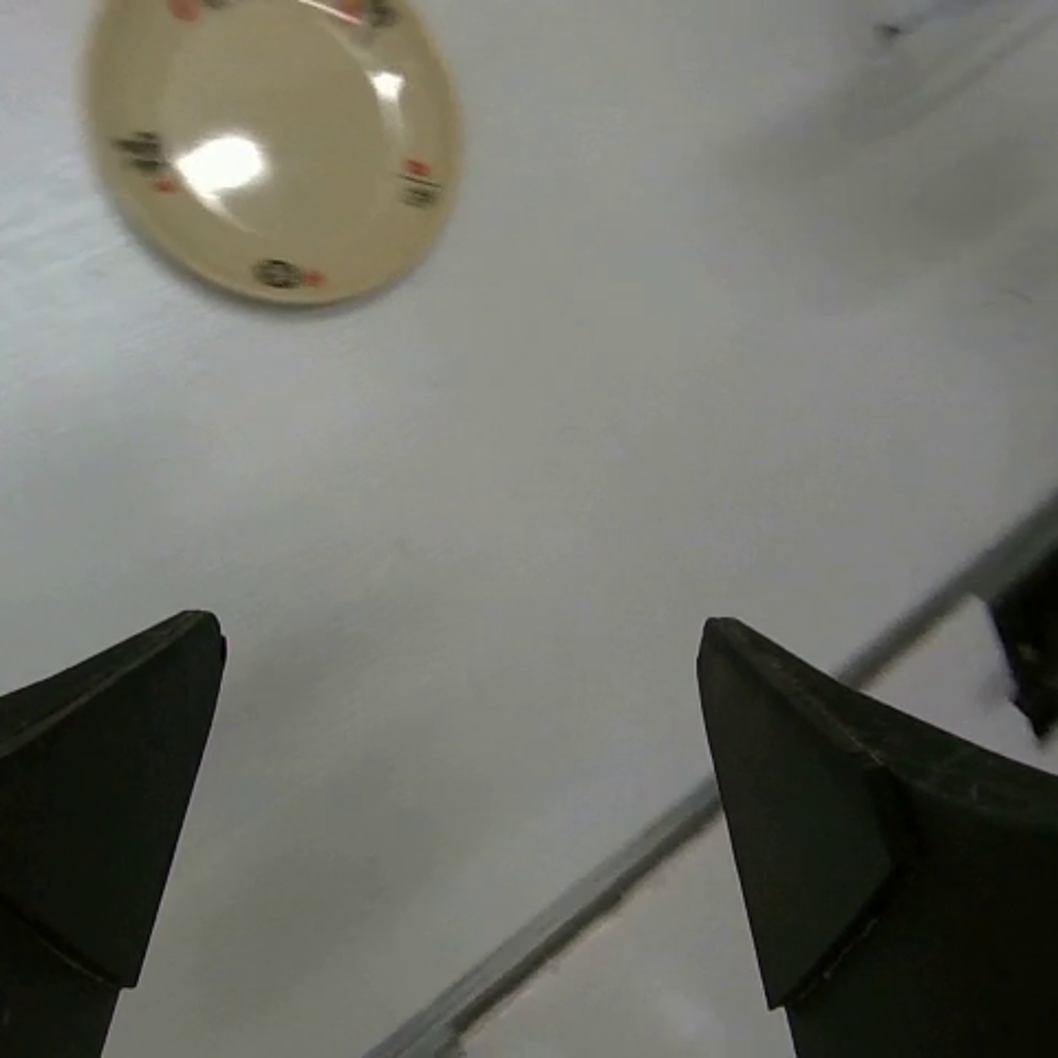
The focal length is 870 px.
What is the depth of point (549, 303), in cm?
41.8
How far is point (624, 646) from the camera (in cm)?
45.0
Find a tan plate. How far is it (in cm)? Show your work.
Position in the image: (274, 133)
Edges: (95, 152), (459, 152)
Apparent size = 459 - 95 = 364 px
Actual size ≈ 15.2 cm
Distance from the camera = focal length · actual size / apparent size = 870 · 15.2 / 364 = 36.3 cm
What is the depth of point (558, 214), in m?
0.416
